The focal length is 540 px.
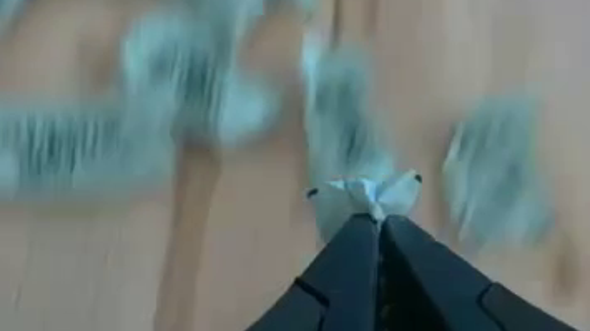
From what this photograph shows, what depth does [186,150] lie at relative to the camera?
0.167 metres

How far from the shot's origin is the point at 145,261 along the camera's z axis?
6.11 inches

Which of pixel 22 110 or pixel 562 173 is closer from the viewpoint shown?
pixel 22 110

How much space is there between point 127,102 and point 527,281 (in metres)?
0.136

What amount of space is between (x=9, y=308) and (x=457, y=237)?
12.8 centimetres

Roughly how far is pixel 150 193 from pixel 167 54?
0.044 m

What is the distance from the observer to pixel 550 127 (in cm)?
18.8

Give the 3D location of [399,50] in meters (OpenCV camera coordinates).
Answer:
(0.038, -0.041, 0.190)

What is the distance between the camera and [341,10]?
191mm

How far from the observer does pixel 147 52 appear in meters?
0.171

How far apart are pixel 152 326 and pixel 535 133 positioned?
0.462 feet

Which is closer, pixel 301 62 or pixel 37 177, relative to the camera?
pixel 37 177

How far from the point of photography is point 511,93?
7.50 inches

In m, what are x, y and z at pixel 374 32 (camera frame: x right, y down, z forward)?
(0.029, -0.047, 0.190)

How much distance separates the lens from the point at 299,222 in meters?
0.165

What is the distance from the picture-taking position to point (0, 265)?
0.150m

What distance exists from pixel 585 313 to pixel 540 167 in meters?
0.050

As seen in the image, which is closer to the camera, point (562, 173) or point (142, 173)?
point (142, 173)

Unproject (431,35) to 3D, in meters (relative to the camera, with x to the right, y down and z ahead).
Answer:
(0.050, -0.048, 0.194)

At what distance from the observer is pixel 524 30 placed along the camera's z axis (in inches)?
7.91

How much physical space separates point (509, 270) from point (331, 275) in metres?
0.112
